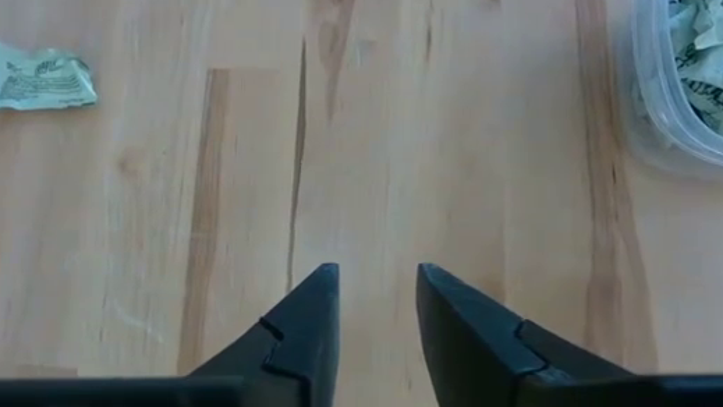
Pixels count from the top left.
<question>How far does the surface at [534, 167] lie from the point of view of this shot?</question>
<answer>approx. 0.189 m</answer>
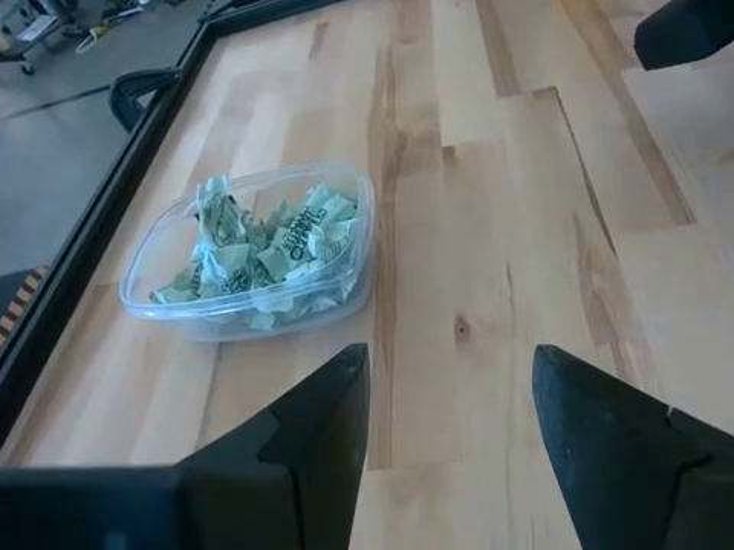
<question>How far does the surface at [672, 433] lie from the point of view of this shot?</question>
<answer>approx. 0.063 m</answer>
